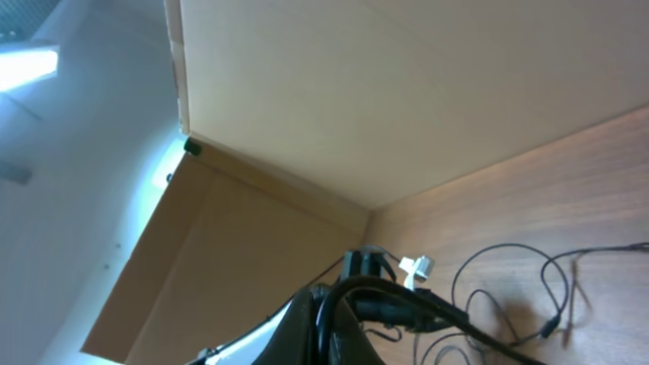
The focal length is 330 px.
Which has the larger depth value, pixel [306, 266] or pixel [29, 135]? Of pixel [306, 266] and pixel [29, 135], the more distant from the viewpoint is pixel [29, 135].
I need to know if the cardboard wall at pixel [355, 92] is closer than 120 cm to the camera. yep
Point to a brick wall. I don't see a brick wall.
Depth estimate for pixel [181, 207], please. The z-distance from the camera to pixel [181, 207] is 116.8 cm.
